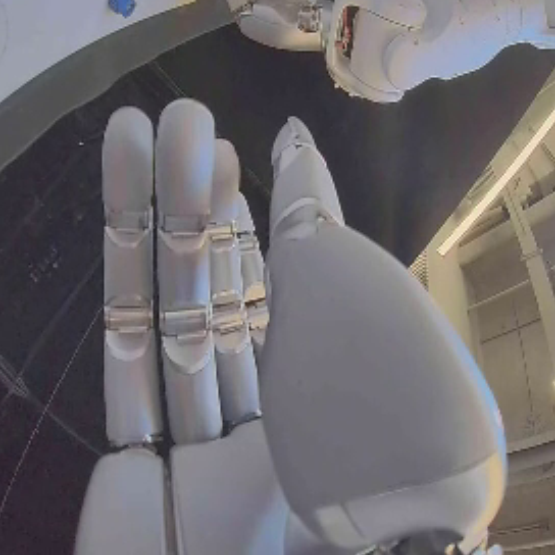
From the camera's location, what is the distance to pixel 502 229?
219.9 cm

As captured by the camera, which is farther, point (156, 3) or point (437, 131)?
point (437, 131)

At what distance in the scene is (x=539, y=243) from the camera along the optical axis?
1973mm

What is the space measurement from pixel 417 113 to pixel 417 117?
0.016 meters

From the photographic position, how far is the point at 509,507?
1.345m

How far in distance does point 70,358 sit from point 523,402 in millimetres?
3036

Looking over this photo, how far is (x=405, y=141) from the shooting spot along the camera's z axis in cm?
104.1

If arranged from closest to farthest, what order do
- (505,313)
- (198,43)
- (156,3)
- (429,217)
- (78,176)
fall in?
(156,3) → (78,176) → (198,43) → (429,217) → (505,313)

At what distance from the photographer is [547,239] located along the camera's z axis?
1924 mm

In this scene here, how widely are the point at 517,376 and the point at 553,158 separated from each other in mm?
1970

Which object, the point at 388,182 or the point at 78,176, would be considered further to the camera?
the point at 388,182

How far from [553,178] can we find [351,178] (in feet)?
9.157

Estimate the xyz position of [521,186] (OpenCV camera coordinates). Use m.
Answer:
(2.627, -0.751, 2.162)

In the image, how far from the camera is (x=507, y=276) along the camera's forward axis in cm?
219.9

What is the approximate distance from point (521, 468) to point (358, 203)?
177.9cm

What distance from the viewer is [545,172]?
1.974m

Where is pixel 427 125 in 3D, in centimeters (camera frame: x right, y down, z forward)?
(63.8, -52.2, 99.3)

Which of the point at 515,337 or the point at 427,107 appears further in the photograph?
the point at 515,337

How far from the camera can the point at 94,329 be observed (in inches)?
25.93

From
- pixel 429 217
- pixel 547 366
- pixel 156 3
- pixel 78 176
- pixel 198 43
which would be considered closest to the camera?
pixel 156 3

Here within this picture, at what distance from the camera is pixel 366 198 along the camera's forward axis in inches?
47.25

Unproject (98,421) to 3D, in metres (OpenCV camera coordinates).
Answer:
(-0.473, 0.306, 0.619)

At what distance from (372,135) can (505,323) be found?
7.647 ft
